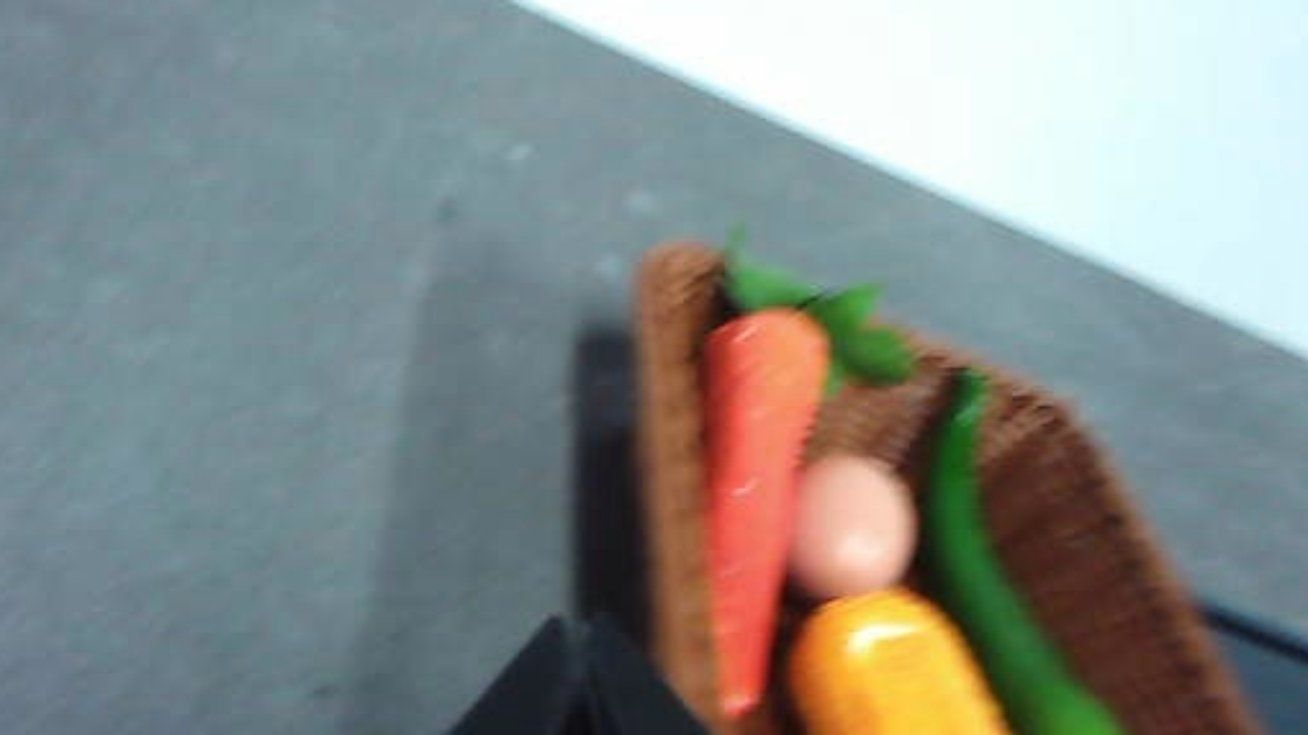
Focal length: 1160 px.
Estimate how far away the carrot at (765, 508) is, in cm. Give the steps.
True span ≈ 12.2 cm
Edges: (765, 309), (765, 684)
Apparent span = 684 − 309 = 375 px
Depth = focal length × true span / apparent span = 1160 × 12.2 / 375 = 37.7 cm
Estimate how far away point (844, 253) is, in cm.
66.1
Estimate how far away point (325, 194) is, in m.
0.47
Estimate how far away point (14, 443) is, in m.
0.31
